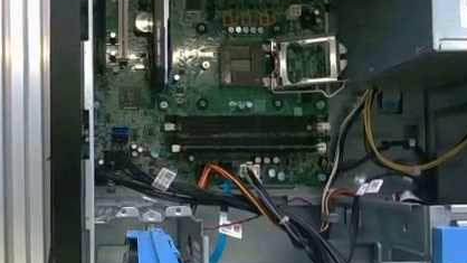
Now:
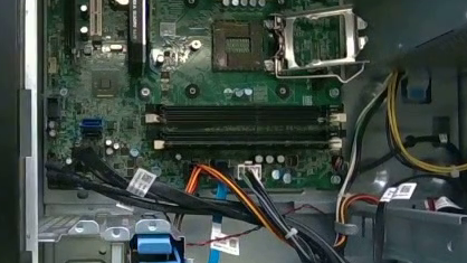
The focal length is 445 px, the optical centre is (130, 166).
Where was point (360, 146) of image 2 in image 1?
[342, 149]
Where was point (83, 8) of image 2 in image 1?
[112, 35]
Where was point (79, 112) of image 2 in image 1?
[109, 121]
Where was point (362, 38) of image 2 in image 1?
[343, 61]
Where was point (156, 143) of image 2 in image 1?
[174, 147]
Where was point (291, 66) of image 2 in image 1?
[284, 83]
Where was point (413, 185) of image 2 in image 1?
[381, 181]
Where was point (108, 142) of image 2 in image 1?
[134, 146]
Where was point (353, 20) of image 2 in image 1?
[336, 46]
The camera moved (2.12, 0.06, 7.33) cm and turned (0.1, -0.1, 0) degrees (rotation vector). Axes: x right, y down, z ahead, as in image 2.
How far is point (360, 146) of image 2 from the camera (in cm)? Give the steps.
In image 1: (342, 149)
Lens distortion: small
With the camera's turn undone = (342, 149) rotated by (-0.1, 0.1, 0) degrees = (343, 150)
Parallax in x = 343 − 360 = -17 px
Pixels from centre = 343 − 130 = 213 px
Depth = (focal length × move right − pixels from centre × move ahead) / parallax = (445 × 2.12 − 213 × 7.33) / (-17) = (943.4 − 1561.29) / (-17) = -617.89 / (-17) = 36.3 cm
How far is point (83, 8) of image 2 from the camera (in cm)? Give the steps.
In image 1: (112, 35)
Lens distortion: small
With the camera's turn undone = (112, 35) rotated by (-0.1, 0.1, 0) degrees = (113, 36)
Parallax in x = 113 − 83 = 30 px
Pixels from centre = 113 − 130 = -17 px
Depth = (focal length × move right − pixels from centre × move ahead) / parallax = (445 × 2.12 − (-17) × 7.33) / 30 = (943.4 − (-124.61)) / 30 = 1068.01 / 30 = 35.6 cm
